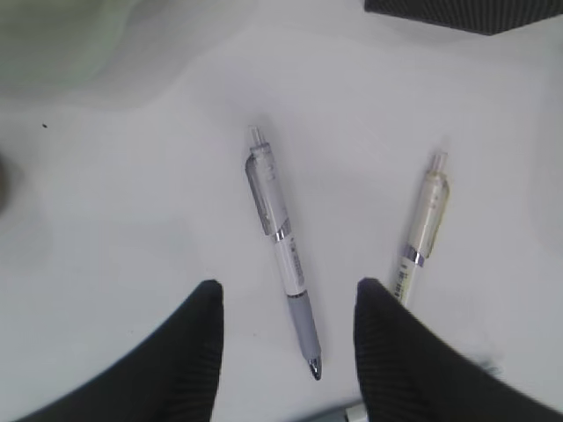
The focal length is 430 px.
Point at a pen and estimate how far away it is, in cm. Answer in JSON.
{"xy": [260, 171], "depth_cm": 22.3}
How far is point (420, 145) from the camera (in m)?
0.237
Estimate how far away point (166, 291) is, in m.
0.239
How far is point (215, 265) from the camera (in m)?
0.239
